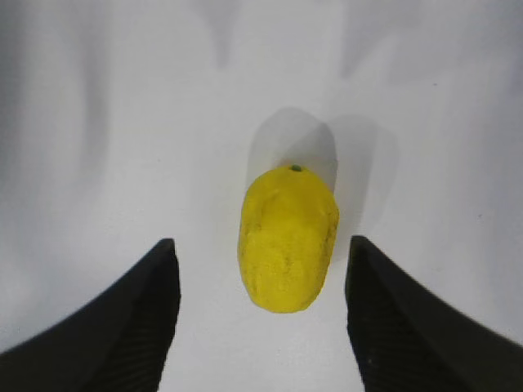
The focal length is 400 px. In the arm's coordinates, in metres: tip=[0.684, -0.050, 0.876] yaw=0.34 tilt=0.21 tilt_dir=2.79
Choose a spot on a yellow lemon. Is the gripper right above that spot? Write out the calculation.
Yellow lemon: pixel (289, 211)
Spot straight below the gripper: (275, 212)
Gap right in the picture ≈ 0.005 m
Gap up in the picture ≈ 0.000 m
Picture right, in the arm's axes = (cos(yaw), sin(yaw)) = (cos(0.34), sin(0.34)) = (0.943, 0.333)
Picture up, in the arm's axes = (-sin(yaw), cos(yaw)) = (-0.333, 0.943)
Move = gap right * picture right + gap up * picture up = 0.005 * (0.943, 0.333) + 0.000 * (-0.333, 0.943) = (0.005, 0.002) m
New position = tip + move = (0.684, -0.050) + (0.005, 0.002) = (0.689, -0.048) m
Distance to move = sqrt(0.005^2 + 0.002^2) = 0.005 m
Lined up (within 0.02 m)? 0.005 < 0.02, so yes
